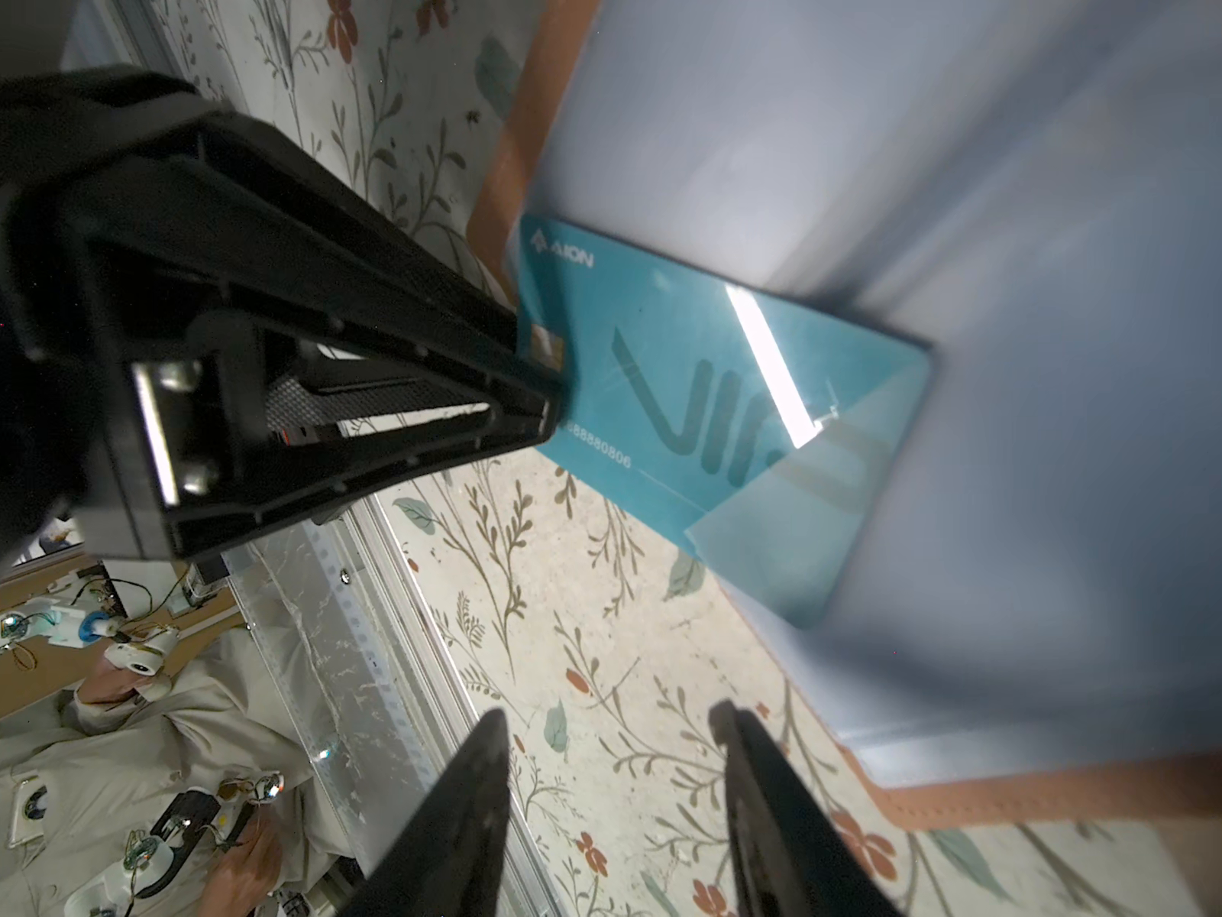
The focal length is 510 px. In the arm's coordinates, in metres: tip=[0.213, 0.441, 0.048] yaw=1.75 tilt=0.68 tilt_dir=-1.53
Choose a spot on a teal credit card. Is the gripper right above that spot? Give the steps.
Teal credit card: pixel (741, 406)
Spot straight below the gripper: (730, 625)
Offset right in the image ≈ 0.003 m
Offset up in the image ≈ 0.054 m
Image right, in the arm's axes = (cos(yaw), sin(yaw)) = (cos(1.75), sin(1.75)) = (-0.178, 0.984)
Image up, in the arm's axes = (-sin(yaw), cos(yaw)) = (-0.984, -0.178)
Move = offset right · image right + offset up · image up = 0.003 · (-0.178, 0.984) + 0.054 · (-0.984, -0.178) = (-0.054, -0.007) m
New position = tip + move = (0.213, 0.441) + (-0.054, -0.007) = (0.159, 0.434) m
Length of the move = √((-0.054)² + (-0.007)²) = 0.054 m
Lined up (within 0.02 m)? 0.054 ≥ 0.02, so no
